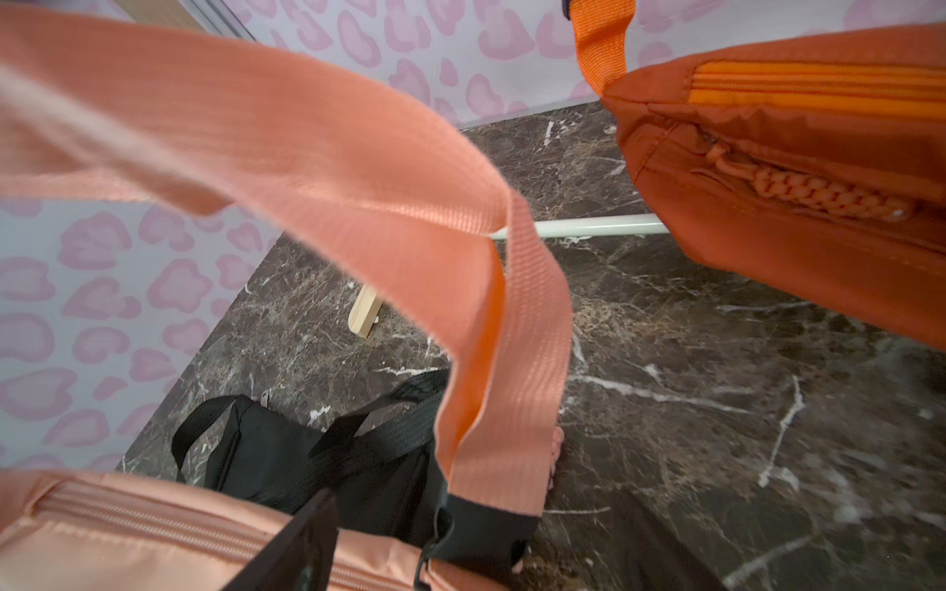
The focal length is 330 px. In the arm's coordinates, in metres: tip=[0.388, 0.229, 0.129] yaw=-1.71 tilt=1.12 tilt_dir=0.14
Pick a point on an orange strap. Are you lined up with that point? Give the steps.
Orange strap: at (606, 68)
Going straight down, the gripper lands at: (585, 510)
Offset right in the picture ≈ 0.070 m
Offset up in the picture ≈ 0.211 m
Picture right, in the arm's axes = (cos(yaw), sin(yaw)) = (cos(-1.71), sin(-1.71)) = (-0.139, -0.990)
Picture up, in the arm's axes = (-sin(yaw), cos(yaw)) = (0.990, -0.139)
Move = offset right × picture right + offset up × picture up = 0.070 × (-0.139, -0.990) + 0.211 × (0.990, -0.139) = (0.199, -0.099) m
Target = tip + move = (0.388, 0.229) + (0.199, -0.099) = (0.587, 0.130) m
Distance to move = √(0.199² + (-0.099)²) = 0.222 m
Lined up (within 0.02 m)? 0.222 ≥ 0.02, so no
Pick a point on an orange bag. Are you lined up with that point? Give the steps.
Orange bag: at (783, 142)
Going straight down, the gripper lands at: (585, 510)
Offset right in the picture ≈ 0.128 m
Offset up in the picture ≈ 0.130 m
Picture right, in the arm's axes = (cos(yaw), sin(yaw)) = (cos(-1.71), sin(-1.71)) = (-0.139, -0.990)
Picture up, in the arm's axes = (-sin(yaw), cos(yaw)) = (0.990, -0.139)
Move = offset right × picture right + offset up × picture up = 0.128 × (-0.139, -0.990) + 0.130 × (0.990, -0.139) = (0.111, -0.145) m
Target = tip + move = (0.388, 0.229) + (0.111, -0.145) = (0.499, 0.084) m
Distance to move = √(0.111² + (-0.145)²) = 0.183 m
Lined up (within 0.02 m)? 0.183 ≥ 0.02, so no
